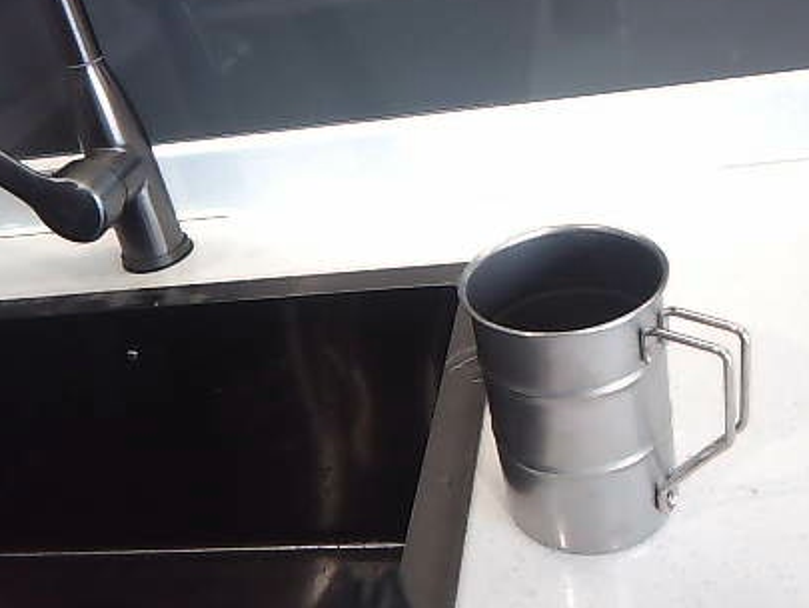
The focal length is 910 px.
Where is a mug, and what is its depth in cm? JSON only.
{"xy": [562, 303], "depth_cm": 36.4}
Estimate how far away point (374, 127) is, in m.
0.636
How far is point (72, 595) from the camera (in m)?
0.631
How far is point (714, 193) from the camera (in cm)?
57.8
